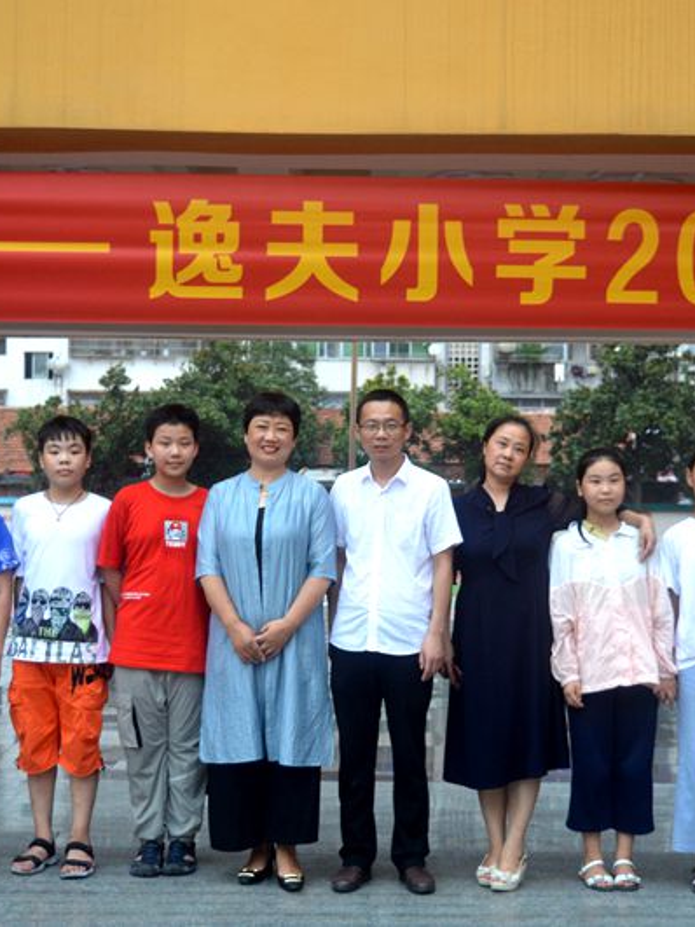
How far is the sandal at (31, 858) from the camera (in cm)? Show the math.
Opposite edges: (52, 840), (19, 875)
Physical size ≈ 17.0 cm
Apparent size = sqrt((52 - 19)^2 + (875 - 840)^2) = 48 px
Focal length ≈ 1970 px
Depth = focal length * physical size / apparent size = 1970 * 17.0 / 48 = 697.7 cm
